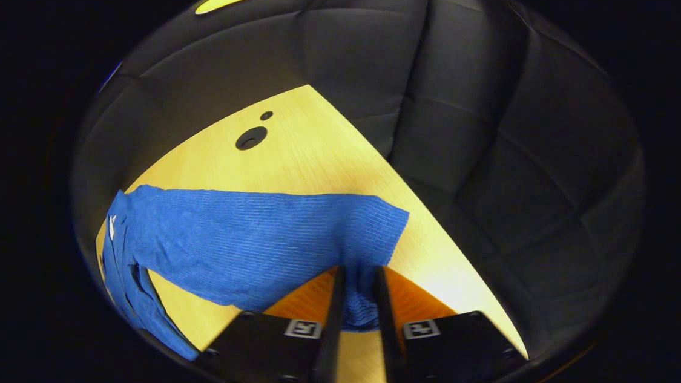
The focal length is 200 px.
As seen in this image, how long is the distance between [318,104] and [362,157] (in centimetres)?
17.5

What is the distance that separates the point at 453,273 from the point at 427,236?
0.046m

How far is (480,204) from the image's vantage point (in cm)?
45.3

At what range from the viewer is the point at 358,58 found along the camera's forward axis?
0.346 m

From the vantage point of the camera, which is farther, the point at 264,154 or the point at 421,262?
the point at 264,154

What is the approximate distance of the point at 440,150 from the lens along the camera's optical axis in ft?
1.616

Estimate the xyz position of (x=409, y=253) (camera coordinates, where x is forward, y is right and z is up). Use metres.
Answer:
(0.153, 0.059, -0.061)

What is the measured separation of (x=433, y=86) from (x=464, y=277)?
0.471 metres

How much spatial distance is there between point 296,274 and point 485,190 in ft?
1.722

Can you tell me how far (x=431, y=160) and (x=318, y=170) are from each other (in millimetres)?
443

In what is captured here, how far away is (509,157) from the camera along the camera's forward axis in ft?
1.047

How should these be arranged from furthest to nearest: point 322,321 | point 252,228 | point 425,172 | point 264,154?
1. point 425,172
2. point 264,154
3. point 252,228
4. point 322,321

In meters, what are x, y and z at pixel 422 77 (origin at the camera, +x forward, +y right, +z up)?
(0.376, 0.197, 0.331)

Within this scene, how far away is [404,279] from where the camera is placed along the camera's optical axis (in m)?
0.108

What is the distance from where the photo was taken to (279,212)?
0.608ft

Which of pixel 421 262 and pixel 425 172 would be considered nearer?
pixel 421 262

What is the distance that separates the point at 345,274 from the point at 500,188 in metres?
0.484

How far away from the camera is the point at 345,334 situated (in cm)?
11.8

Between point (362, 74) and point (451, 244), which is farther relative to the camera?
point (362, 74)

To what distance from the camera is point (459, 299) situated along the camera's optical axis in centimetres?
11.9

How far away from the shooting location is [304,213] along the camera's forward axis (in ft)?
0.597

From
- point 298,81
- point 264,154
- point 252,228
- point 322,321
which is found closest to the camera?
point 322,321

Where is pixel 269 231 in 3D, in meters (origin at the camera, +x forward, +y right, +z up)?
(0.173, -0.069, -0.043)
